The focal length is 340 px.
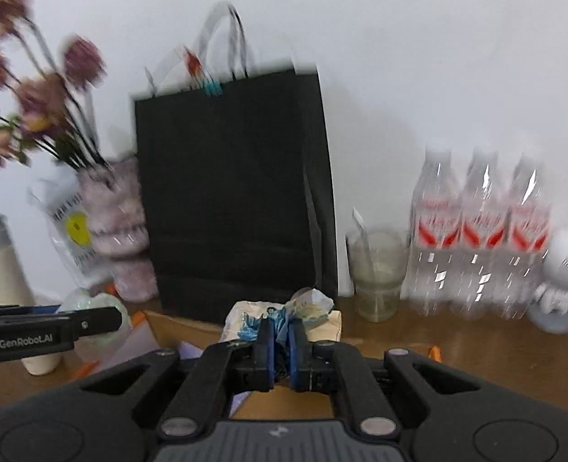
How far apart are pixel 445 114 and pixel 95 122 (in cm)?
59.3

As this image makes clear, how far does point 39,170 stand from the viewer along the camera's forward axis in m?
0.676

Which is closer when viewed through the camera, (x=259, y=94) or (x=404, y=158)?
(x=259, y=94)

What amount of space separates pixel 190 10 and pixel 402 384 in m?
0.538

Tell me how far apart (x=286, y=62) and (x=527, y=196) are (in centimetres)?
35.8

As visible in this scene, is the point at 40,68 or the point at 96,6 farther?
the point at 40,68

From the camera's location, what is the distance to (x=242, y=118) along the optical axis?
0.363m

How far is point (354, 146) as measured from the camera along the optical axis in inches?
17.08

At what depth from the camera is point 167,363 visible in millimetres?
79

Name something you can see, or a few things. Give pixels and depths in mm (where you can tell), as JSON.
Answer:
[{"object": "glass", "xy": [377, 274]}, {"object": "box", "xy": [183, 327], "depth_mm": 363}, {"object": "white flask", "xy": [4, 270], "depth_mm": 310}, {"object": "white figurine", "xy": [563, 283], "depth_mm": 329}]

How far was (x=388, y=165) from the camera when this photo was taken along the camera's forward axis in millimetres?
428

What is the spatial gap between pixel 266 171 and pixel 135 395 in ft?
1.059

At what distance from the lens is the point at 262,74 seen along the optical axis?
1.093 feet

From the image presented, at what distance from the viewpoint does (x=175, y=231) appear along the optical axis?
0.448 meters

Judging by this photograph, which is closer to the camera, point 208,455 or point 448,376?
point 208,455

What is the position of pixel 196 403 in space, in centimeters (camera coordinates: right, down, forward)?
(-1.8, 3.5, 6.2)

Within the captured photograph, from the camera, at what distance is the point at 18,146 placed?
1.314ft

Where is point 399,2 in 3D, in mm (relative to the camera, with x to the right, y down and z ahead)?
(144, -289, 337)
